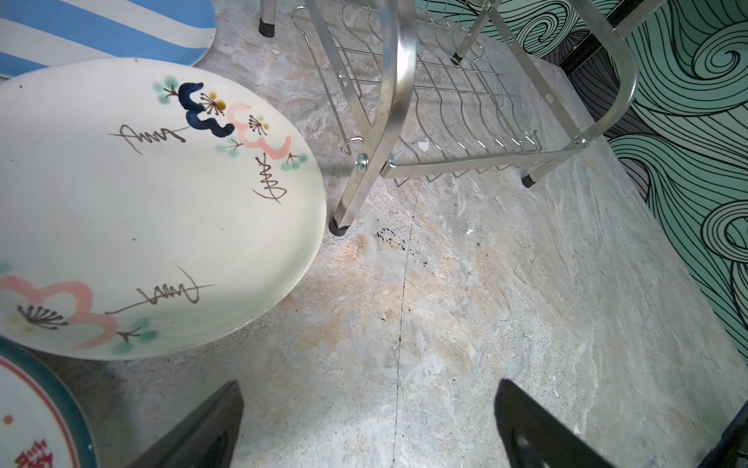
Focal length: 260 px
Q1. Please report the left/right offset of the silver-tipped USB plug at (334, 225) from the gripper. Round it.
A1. Not in the image

